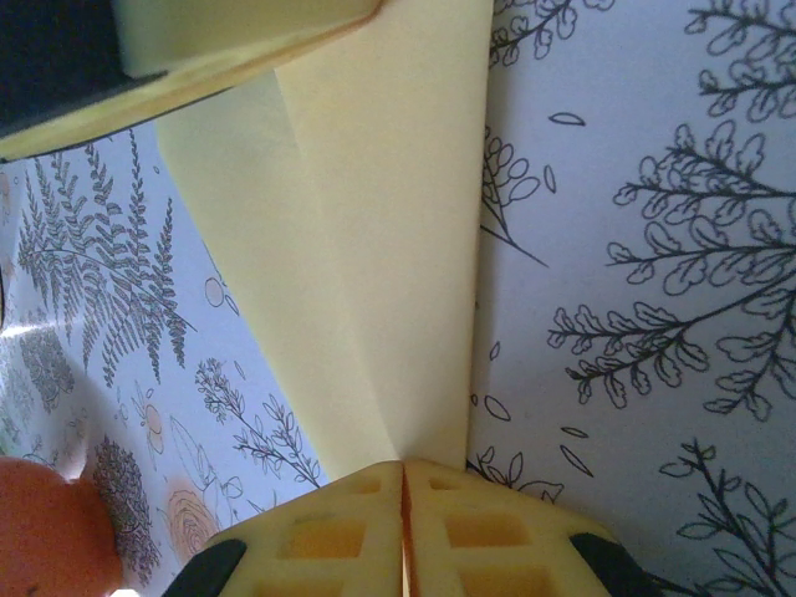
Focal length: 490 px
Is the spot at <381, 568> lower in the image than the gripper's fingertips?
yes
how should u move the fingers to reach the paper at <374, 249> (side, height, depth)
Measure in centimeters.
0.6 to the left, 4.3 up, 1.2 forward
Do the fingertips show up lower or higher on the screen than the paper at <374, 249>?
lower
